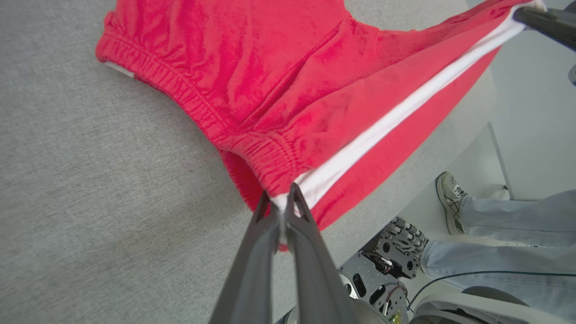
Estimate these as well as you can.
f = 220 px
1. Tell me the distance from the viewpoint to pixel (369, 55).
approximately 234 mm
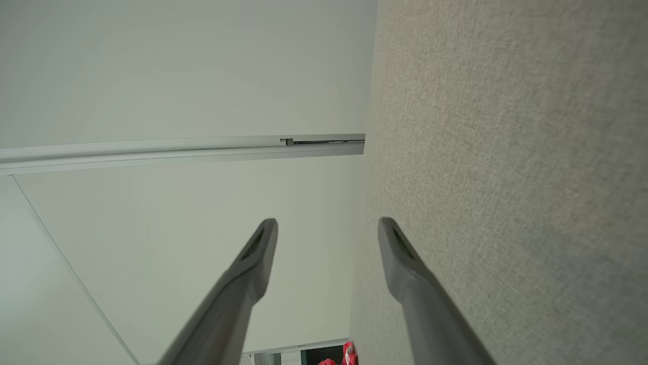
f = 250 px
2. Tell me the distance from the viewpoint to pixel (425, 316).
approximately 65 mm
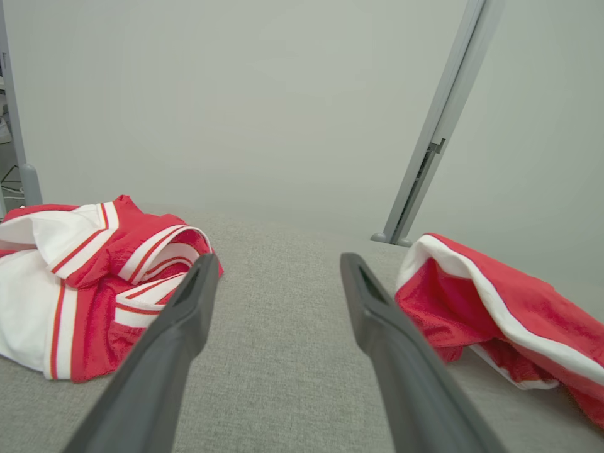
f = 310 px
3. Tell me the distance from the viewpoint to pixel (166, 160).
approximately 741 mm
